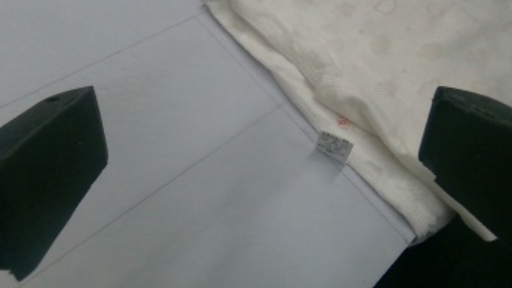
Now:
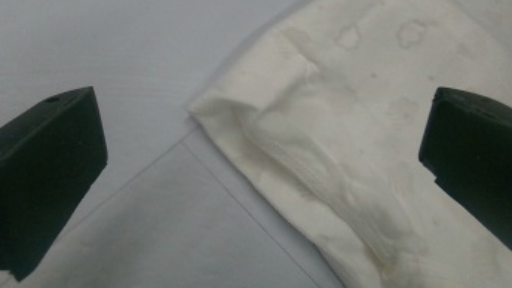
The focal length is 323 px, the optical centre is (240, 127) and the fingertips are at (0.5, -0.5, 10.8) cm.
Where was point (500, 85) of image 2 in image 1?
out of view
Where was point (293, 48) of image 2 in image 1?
out of view
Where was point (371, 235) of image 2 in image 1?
[308, 70]
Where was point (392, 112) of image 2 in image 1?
[335, 10]
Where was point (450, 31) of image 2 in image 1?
out of view
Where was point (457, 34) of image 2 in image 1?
out of view
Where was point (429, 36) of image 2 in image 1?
out of view
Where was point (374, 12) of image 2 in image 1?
out of view
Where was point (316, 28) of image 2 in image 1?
out of view
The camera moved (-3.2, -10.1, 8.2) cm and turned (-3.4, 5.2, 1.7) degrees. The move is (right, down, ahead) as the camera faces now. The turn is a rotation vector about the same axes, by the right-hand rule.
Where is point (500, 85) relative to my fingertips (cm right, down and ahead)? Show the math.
Same point in image 1: out of view, so can't triangulate
Estimated depth: about 18.1 cm
Right of the camera: about 14.8 cm
Down from the camera: about -2.4 cm
From the fingertips = (right, down, depth) - fingertips = (14.8, -2.4, 18.1) - (0.5, -0.5, 10.8) = (14.3, -1.9, 7.3) cm
Would closing now pinch that exact spot? no
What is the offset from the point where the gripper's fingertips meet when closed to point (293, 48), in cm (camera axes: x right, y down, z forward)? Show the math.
Same point in image 1: out of view, so can't triangulate
Estimated depth: about 16.5 cm
Right of the camera = (x - centre x) * depth / focal length = (293 - 240) * 16.5 / 323 = 2.7 cm
Down from the camera = (y - centre y) * depth / focal length = (48 - 127) * 16.5 / 323 = -4.0 cm
From the fingertips = (right, down, depth) - fingertips = (2.7, -4.0, 16.5) - (0.5, -0.5, 10.8) = (2.2, -3.5, 5.7) cm
Would closing now pinch that exact spot? no
